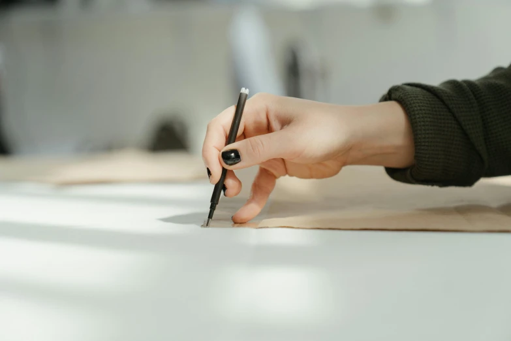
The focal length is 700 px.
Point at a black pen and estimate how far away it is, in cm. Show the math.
Location: (229, 141)
Opposite edges: (208, 226), (245, 89)
Size in the image = sqrt((245 - 208)^2 + (226 - 89)^2) = 142 px
Actual size: about 12.0 cm
Distance from the camera = focal length * actual size / size in the image = 700 * 12.0 / 142 = 59.2 cm
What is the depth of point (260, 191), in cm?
62.1
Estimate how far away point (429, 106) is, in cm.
61.0
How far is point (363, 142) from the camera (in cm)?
62.8
